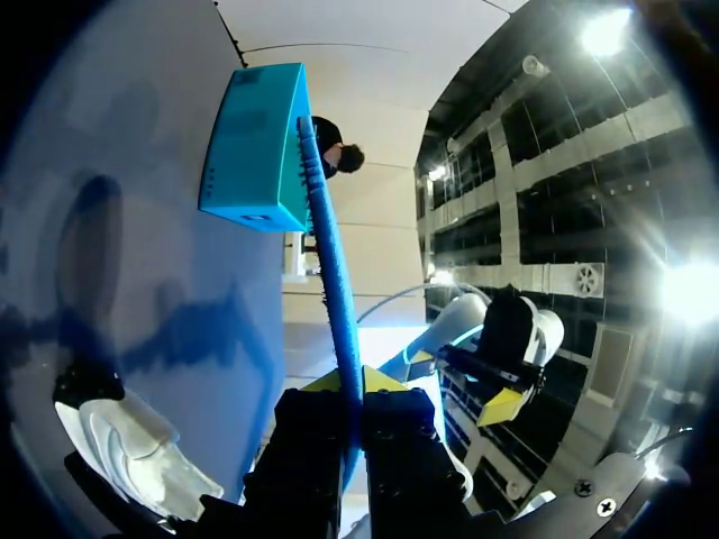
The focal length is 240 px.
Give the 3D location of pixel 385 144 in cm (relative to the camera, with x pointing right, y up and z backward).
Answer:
(32.9, 151.7, -244.3)

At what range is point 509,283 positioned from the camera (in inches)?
150.57

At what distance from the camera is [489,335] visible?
0.24m

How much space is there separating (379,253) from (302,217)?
1.84 m

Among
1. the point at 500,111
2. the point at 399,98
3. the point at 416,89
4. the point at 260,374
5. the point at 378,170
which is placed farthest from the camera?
the point at 500,111

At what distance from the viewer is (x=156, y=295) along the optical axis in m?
0.22

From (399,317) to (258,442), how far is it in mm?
1892

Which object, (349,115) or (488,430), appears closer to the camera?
(349,115)

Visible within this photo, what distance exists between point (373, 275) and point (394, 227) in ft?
2.00

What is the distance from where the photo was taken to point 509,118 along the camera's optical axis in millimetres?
3308

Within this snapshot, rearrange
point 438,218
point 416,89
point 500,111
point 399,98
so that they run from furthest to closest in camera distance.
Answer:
point 438,218 → point 500,111 → point 399,98 → point 416,89

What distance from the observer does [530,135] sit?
2.92m

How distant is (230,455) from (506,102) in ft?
19.69

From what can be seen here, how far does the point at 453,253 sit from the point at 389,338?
438.2 centimetres

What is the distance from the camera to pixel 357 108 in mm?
1997

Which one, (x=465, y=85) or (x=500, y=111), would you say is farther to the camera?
(x=465, y=85)

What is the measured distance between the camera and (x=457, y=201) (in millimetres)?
5216

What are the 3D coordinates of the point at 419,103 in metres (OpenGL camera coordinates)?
(0.635, 1.755, -1.909)

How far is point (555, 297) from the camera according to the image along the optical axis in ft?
9.69

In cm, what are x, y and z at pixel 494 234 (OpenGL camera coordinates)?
(285.2, 85.5, -430.0)

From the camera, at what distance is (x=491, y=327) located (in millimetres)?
243

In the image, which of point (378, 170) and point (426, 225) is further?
point (426, 225)

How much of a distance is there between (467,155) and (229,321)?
19.900 feet
